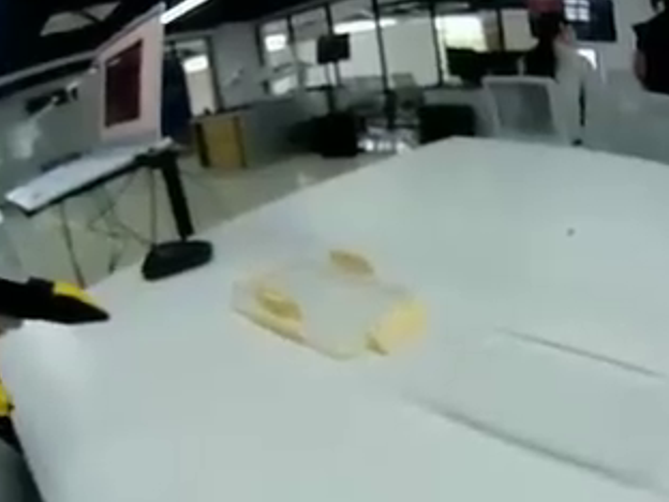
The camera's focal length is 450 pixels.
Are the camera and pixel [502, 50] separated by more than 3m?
yes
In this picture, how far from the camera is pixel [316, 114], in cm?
553.4cm
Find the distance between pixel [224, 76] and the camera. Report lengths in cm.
574.3cm
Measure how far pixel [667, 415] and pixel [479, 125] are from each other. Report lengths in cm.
449.4cm
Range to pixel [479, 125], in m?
4.321m
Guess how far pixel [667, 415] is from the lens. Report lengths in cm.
22.8cm
